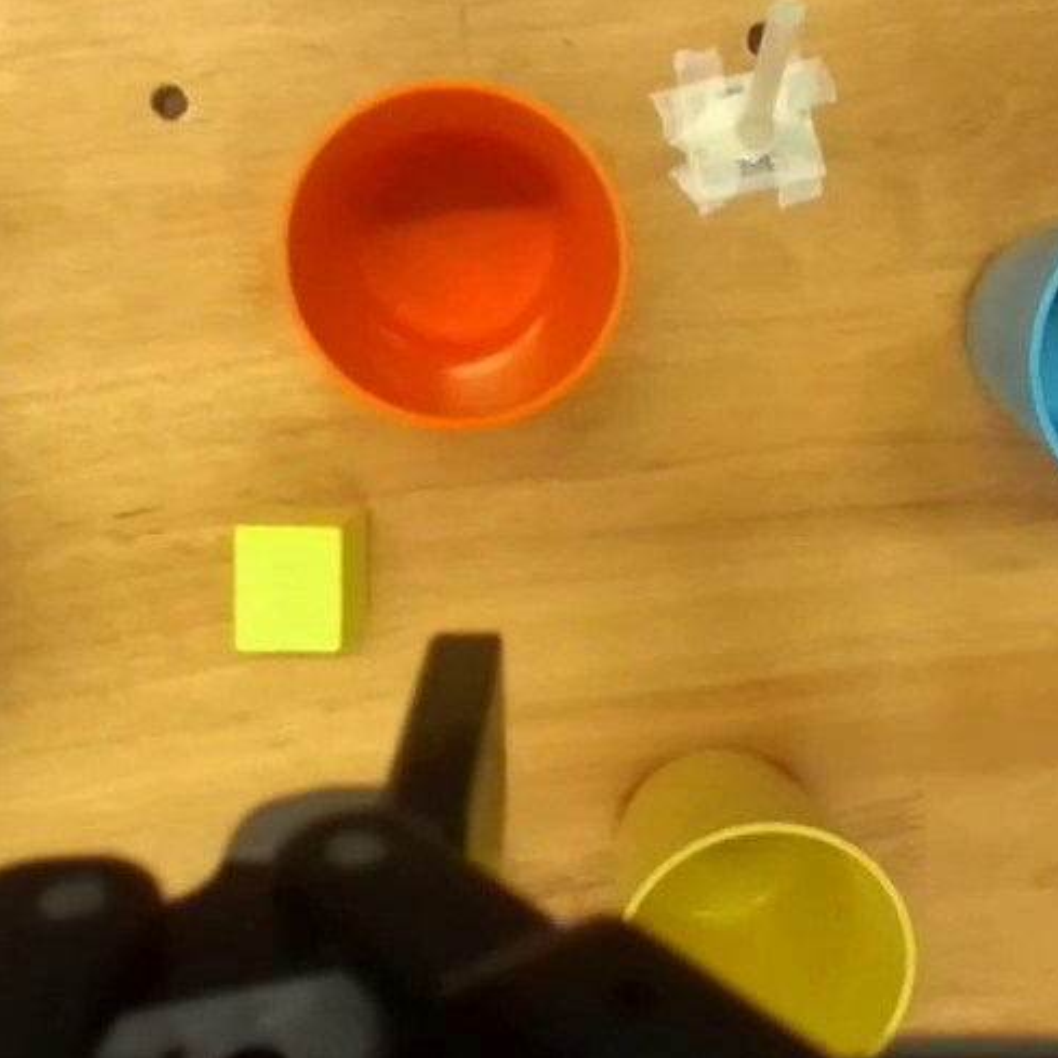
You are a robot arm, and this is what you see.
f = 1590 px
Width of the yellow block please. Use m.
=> 0.036
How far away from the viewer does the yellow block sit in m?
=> 0.421
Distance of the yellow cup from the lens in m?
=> 0.461
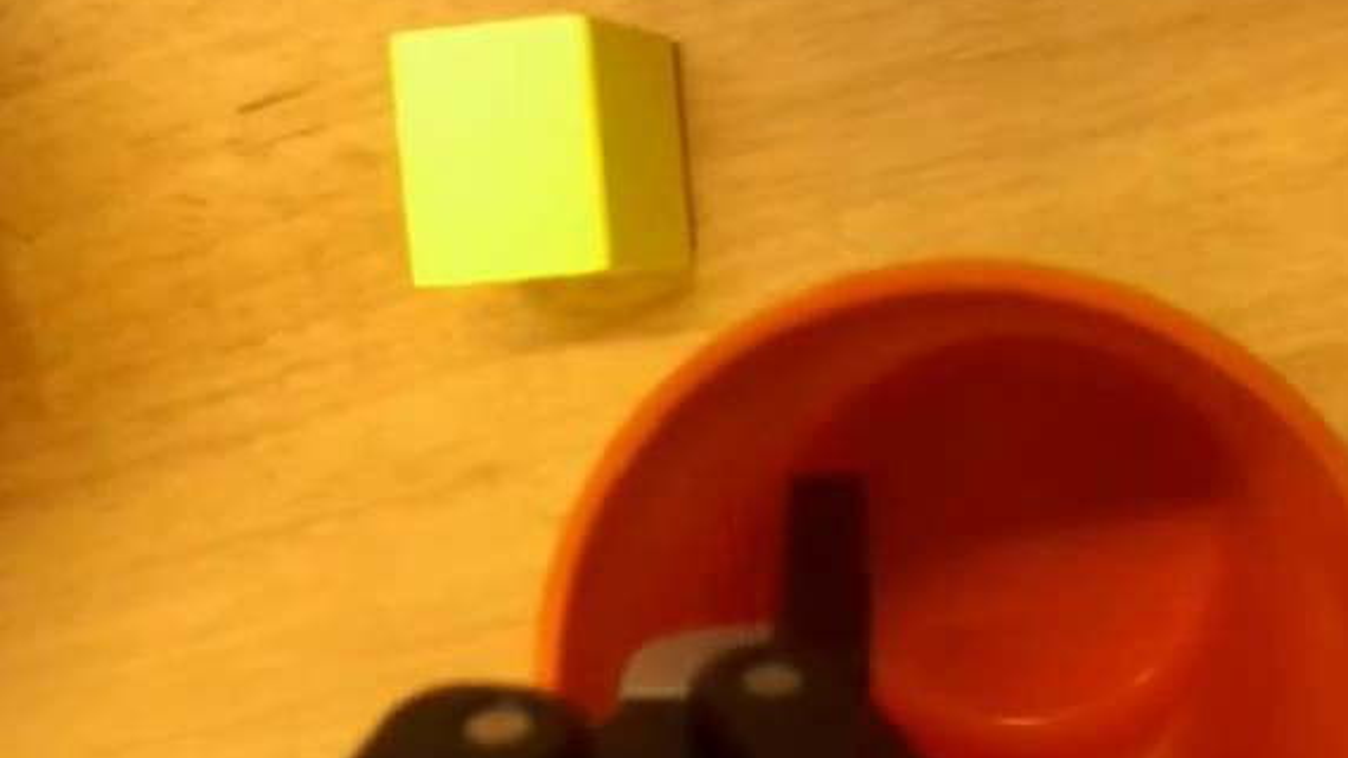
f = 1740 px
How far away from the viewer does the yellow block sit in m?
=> 0.231
